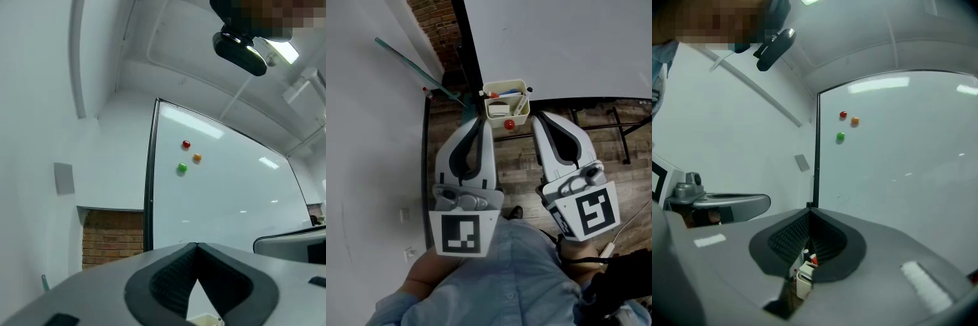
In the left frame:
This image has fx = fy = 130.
What's the camera depth reading for the surface at column 111, row 94?
166.9cm

Is the surface at column 189, row 218 nearer to the camera than the surface at column 173, row 122, or the other way round?
the surface at column 189, row 218

How much more remote from the camera is the surface at column 301, row 168 than the surface at column 167, row 240?
219.8cm

Pick the farther one: the surface at column 94, row 220 or the surface at column 291, row 113.
the surface at column 291, row 113

How far is it from the surface at column 94, row 220 over to the surface at column 189, row 218?
97.0cm

